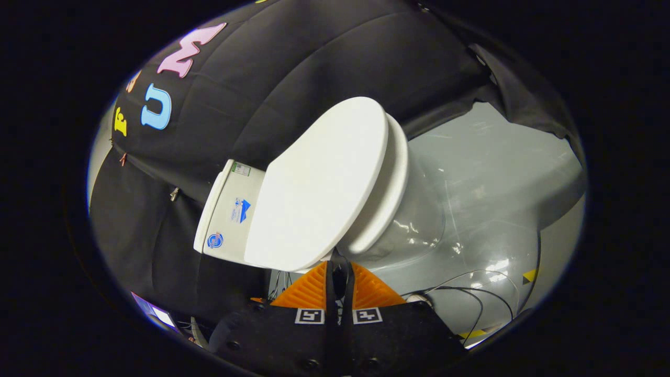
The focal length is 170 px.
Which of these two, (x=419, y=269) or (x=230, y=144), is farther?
(x=230, y=144)

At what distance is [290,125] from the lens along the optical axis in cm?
60.2

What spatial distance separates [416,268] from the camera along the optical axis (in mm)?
417

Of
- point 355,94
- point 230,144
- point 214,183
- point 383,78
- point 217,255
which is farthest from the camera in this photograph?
point 230,144

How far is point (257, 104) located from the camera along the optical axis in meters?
0.49

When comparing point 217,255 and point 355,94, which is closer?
point 217,255

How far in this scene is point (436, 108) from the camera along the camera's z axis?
522 mm

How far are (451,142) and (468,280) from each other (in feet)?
1.67

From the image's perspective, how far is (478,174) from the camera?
0.39 metres

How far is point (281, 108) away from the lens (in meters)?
0.52

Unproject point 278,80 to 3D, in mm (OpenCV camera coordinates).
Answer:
(-201, -434, 418)

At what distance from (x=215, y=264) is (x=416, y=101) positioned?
1551 millimetres

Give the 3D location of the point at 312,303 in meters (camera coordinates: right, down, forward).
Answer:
(-0.015, 0.070, 0.078)

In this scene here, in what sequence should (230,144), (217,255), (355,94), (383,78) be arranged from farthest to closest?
1. (230,144)
2. (355,94)
3. (383,78)
4. (217,255)

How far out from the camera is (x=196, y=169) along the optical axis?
0.77m

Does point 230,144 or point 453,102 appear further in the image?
point 230,144

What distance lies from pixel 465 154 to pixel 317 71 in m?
0.57

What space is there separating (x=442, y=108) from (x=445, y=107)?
0.02 meters

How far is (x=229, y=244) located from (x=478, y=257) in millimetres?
671

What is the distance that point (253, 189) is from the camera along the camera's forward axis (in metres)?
0.52

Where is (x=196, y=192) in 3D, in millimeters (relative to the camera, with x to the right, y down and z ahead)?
(-975, -23, 875)

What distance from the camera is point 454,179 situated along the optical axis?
44.8 cm

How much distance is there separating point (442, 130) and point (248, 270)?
5.081 feet
